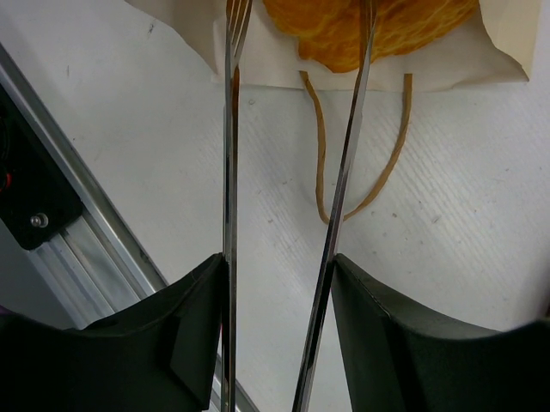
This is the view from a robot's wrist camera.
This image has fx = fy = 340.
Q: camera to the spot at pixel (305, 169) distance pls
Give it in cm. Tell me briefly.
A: Close to 25.1 centimeters.
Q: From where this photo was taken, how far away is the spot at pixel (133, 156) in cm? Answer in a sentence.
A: It's roughly 27.4 centimeters from the lens.
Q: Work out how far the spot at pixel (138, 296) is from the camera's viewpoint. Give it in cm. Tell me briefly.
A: 29.1 centimeters.
